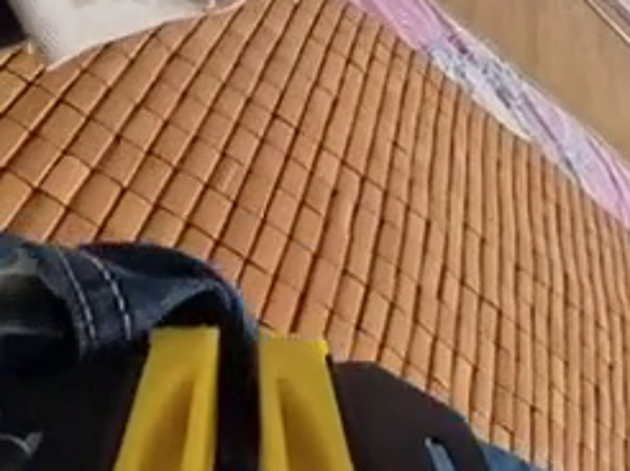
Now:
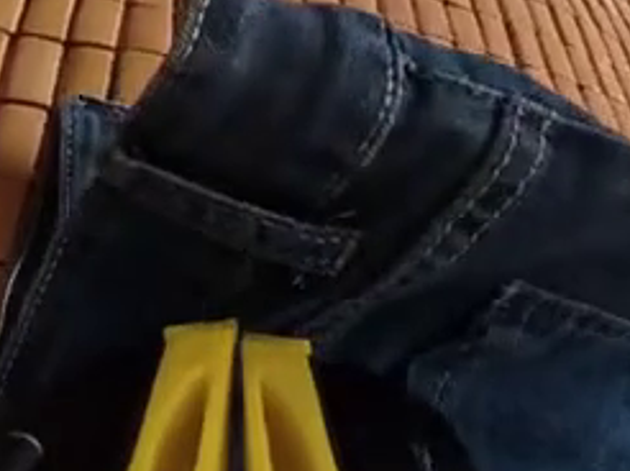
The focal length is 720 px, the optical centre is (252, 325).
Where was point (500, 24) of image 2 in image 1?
[295, 296]
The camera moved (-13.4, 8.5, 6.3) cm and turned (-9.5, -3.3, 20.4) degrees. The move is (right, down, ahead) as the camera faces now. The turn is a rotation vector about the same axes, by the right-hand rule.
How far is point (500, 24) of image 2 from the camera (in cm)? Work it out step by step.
Same point in image 1: (295, 296)
Lens distortion: too large to triangulate
Estimated depth ~ 45.5 cm
